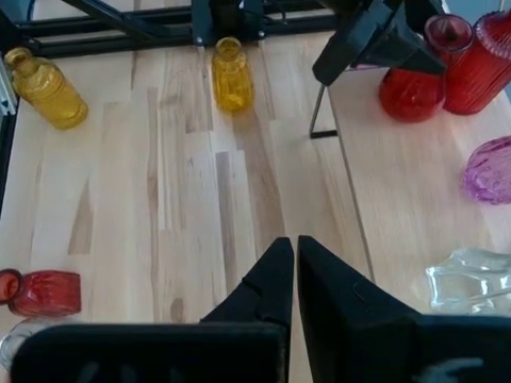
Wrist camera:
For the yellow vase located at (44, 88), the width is 5.9 centimeters.
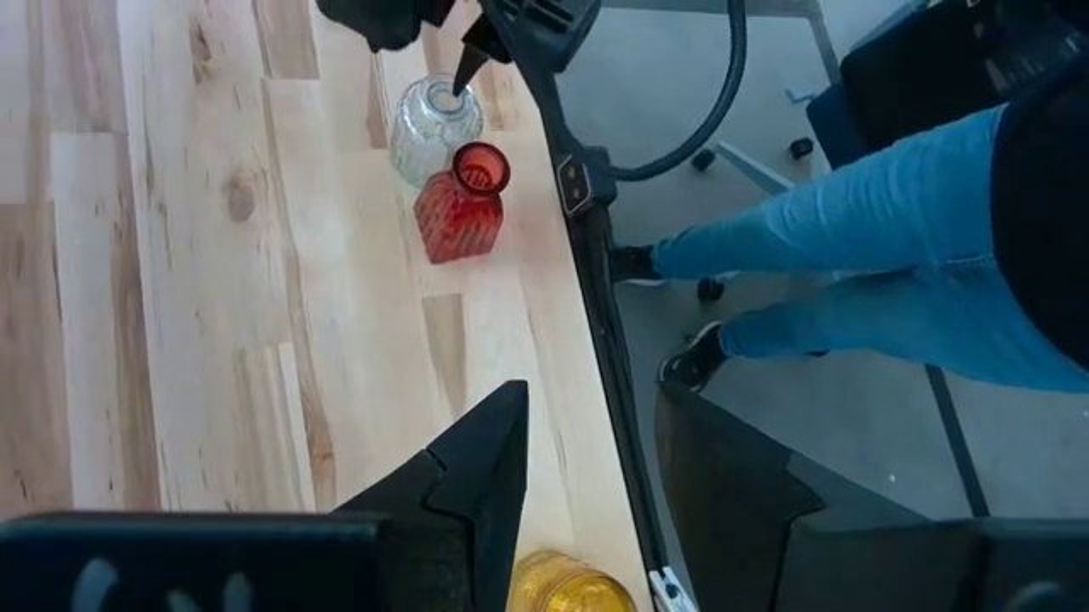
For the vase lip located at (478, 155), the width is 3.5 centimeters.
